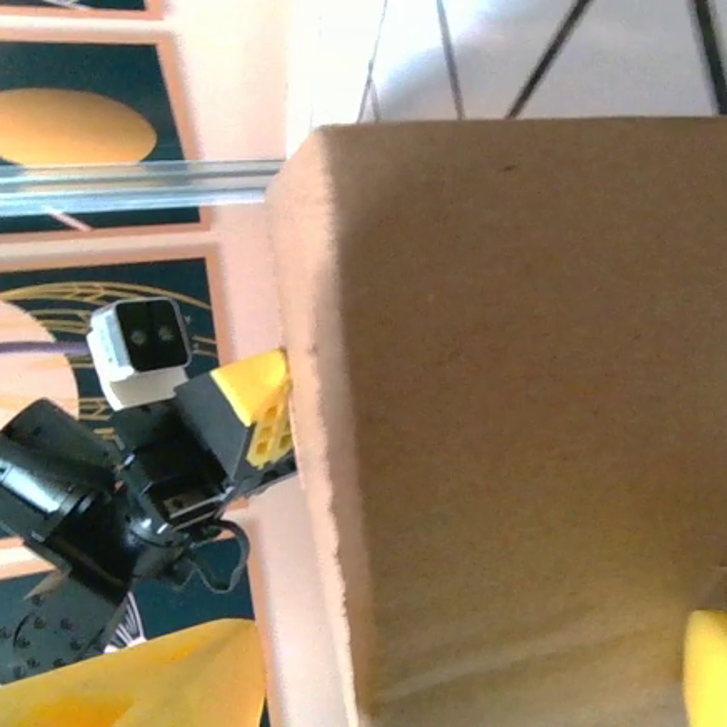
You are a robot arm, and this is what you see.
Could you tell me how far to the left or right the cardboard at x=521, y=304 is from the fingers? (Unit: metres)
0.005 meters to the right
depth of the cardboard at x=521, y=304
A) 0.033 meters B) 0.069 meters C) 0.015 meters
B
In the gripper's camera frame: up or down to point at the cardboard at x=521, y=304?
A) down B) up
B
